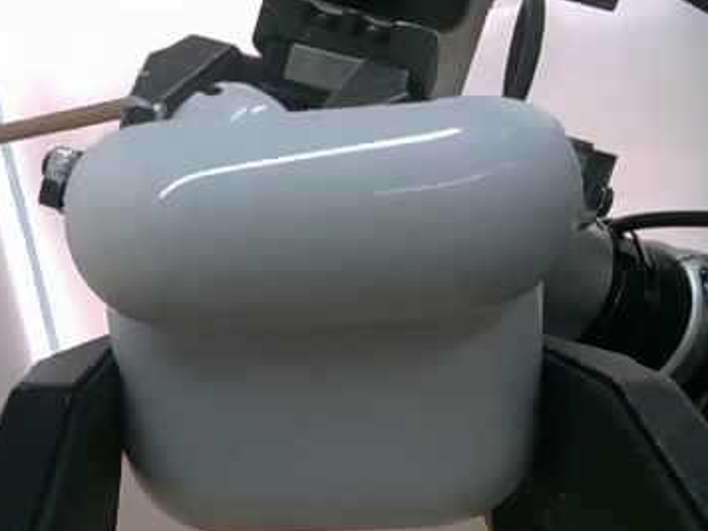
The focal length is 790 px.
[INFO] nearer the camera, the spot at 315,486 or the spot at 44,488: the spot at 44,488
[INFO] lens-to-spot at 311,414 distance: 3 in
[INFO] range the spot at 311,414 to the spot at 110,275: 1 in
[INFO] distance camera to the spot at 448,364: 3 in
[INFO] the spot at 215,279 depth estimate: 3 in
